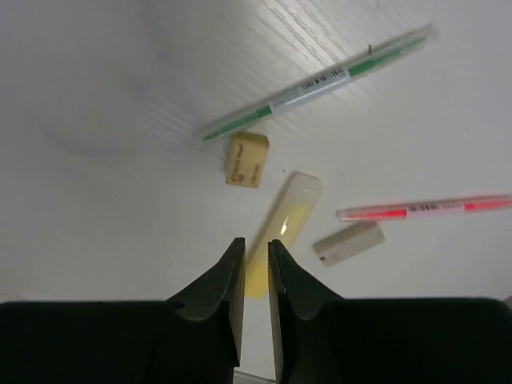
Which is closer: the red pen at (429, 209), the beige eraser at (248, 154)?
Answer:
the beige eraser
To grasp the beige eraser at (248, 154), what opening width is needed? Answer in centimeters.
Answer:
2.2 centimeters
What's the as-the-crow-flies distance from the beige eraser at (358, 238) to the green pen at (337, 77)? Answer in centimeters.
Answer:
12.6 centimeters
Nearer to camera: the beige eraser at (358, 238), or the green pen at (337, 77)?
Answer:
the green pen
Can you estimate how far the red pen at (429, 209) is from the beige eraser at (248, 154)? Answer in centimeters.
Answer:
15.2 centimeters
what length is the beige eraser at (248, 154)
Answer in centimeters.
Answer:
3.4 centimeters
